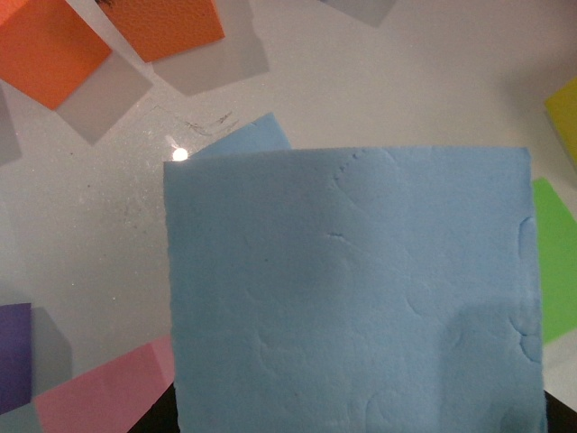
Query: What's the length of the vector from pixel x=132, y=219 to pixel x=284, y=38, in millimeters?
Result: Pixel x=132, y=219 and pixel x=284, y=38 are 163 millimeters apart.
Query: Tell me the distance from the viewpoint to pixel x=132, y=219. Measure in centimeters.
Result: From where the picture was taken, pixel x=132, y=219 is about 24.0 centimeters away.
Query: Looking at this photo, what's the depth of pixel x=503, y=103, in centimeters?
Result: The range from the camera to pixel x=503, y=103 is 23.2 centimeters.
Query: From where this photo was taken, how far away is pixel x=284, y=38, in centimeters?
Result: The estimated depth of pixel x=284, y=38 from the camera is 25.1 centimeters.
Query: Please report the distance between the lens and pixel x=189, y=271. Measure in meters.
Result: The distance from the camera to pixel x=189, y=271 is 0.060 meters.
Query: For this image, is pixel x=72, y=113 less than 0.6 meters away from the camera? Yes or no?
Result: Yes
